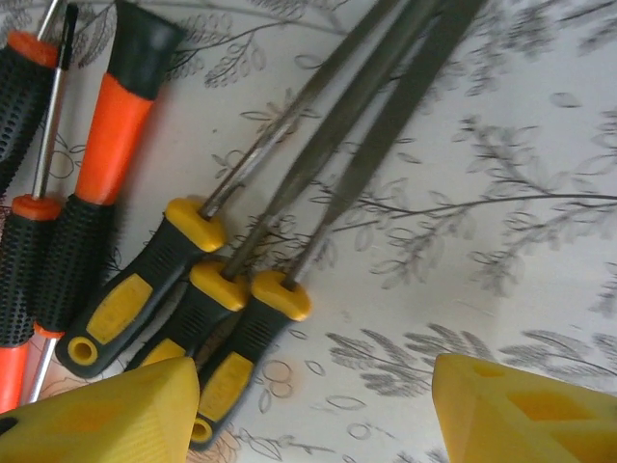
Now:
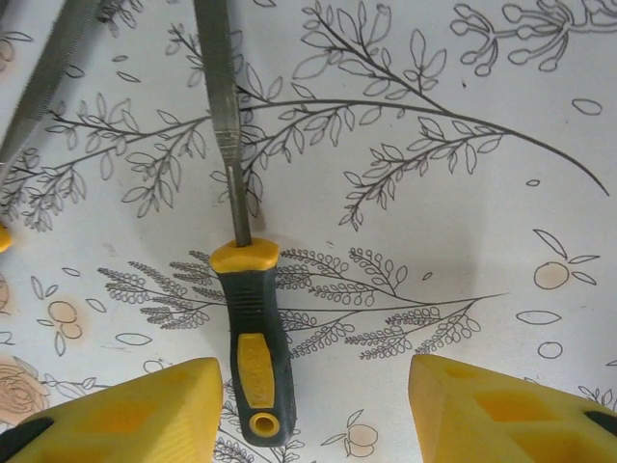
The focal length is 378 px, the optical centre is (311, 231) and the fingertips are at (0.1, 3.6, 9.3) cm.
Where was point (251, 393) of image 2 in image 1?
out of view
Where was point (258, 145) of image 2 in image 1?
[526, 231]
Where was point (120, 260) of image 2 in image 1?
[352, 327]
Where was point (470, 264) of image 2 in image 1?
out of view
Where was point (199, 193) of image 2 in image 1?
[453, 271]
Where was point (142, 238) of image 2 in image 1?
[382, 308]
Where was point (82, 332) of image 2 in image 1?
[292, 391]
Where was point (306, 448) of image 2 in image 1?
out of view
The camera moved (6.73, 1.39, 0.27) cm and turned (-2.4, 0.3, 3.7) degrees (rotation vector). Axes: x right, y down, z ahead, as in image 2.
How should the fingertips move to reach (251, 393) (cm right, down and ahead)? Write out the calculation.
In image 1: out of view, so can't triangulate
Estimated depth ≈ 10.3 cm
Right of the camera = (x - centre x) × depth / focal length = (251 - 311) × 10.3 / 378 = -1.6 cm
Down from the camera = (y - centre y) × depth / focal length = (393 - 231) × 10.3 / 378 = 4.4 cm
Offset = (right, down, depth) - fingertips = (-1.6, 4.4, 10.3) - (0.1, 3.6, 9.3) = (-1.7, 0.8, 1.0) cm
Is that point where the fingertips would close? maybe
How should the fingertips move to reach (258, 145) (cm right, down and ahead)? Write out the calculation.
In image 1: (526, 231)
Lens distortion: small
Without the rotation = (526, 231) rotated by (2.4, -0.3, -3.7) degrees = (523, 201)
Shift in x = 523 - 258 = 265 px
Pixels from centre = 523 - 311 = 212 px
Depth = (focal length × move right - pixels from centre × move ahead) / shift = (378 × 6.73 - 212 × 0.27) / 265 = (2543.94 - 57.24) / 265 = 2486.7 / 265 = 9.4 cm
Right of the camera = (x - centre x) × depth / focal length = (258 - 311) × 9.4 / 378 = -1.3 cm
Down from the camera = (y - centre y) × depth / focal length = (145 - 231) × 9.4 / 378 = -2.1 cm
Offset = (right, down, depth) - fingertips = (-1.3, -2.1, 9.4) - (0.1, 3.6, 9.3) = (-1.4, -5.7, 0.1) cm
Is that point where the fingertips would close? no
